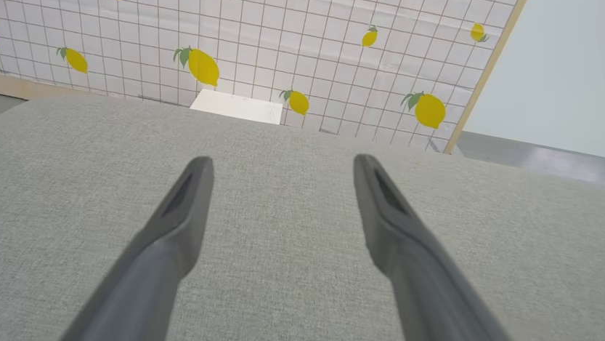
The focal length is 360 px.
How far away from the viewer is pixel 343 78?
864mm

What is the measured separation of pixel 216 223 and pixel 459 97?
31.63 inches

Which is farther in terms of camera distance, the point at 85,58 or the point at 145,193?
the point at 85,58

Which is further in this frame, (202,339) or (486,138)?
(486,138)

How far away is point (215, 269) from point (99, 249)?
0.078 metres

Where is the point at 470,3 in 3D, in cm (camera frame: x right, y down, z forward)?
(36.2, -36.0, 76.0)

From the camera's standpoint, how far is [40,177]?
0.878 feet

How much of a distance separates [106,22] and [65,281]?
0.789 metres

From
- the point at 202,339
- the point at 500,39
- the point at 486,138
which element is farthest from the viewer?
the point at 486,138

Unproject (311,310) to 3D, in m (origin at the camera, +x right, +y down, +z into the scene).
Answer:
(0.005, 0.084, 0.222)

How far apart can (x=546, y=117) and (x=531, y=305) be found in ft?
3.436

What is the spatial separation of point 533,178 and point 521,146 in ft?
2.773

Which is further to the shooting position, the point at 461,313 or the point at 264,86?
the point at 264,86

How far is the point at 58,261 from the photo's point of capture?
0.212 m

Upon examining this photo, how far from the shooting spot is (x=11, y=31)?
2.604ft

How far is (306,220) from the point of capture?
0.281 metres

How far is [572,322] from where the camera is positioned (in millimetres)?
258

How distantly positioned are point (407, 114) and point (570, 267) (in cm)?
65.6

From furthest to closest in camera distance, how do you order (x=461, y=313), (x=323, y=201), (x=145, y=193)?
(x=323, y=201)
(x=145, y=193)
(x=461, y=313)

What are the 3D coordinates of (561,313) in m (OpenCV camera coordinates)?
(0.179, 0.098, 0.262)

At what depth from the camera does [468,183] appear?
0.383 meters

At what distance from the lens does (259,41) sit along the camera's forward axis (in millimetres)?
811

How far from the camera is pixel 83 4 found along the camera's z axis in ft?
2.482
